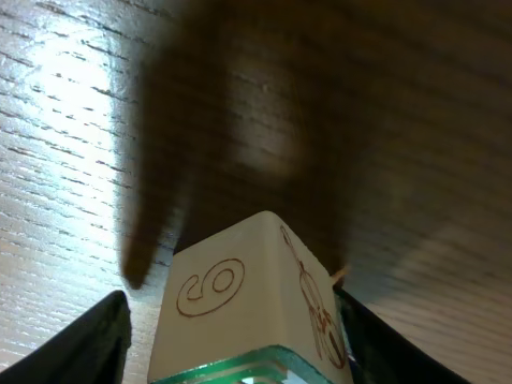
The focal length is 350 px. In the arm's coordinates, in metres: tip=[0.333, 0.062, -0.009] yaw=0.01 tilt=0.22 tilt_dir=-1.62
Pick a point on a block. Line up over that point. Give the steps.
Block: at (249, 331)
Spot straight below the gripper: (220, 301)
Offset right in the image ≈ 0.005 m
Offset up in the image ≈ 0.031 m (measured in the arm's xy plane; from this camera angle, the point appears below the landing spot)
Image right, in the arm's axes = (cos(yaw), sin(yaw)) = (cos(0.01), sin(0.01)) = (1.000, 0.010)
Image up, in the arm's axes = (-sin(yaw), cos(yaw)) = (-0.010, 1.000)
Move = offset right * image right + offset up * image up = 0.005 * (1.000, 0.010) + 0.031 * (-0.010, 1.000) = (0.005, 0.031) m
Target = tip + move = (0.333, 0.062) + (0.005, 0.031) = (0.338, 0.093) m
Distance to move = sqrt(0.005^2 + 0.031^2) = 0.031 m
Already lined up (within 0.02 m)? 0.031 >= 0.02, so no
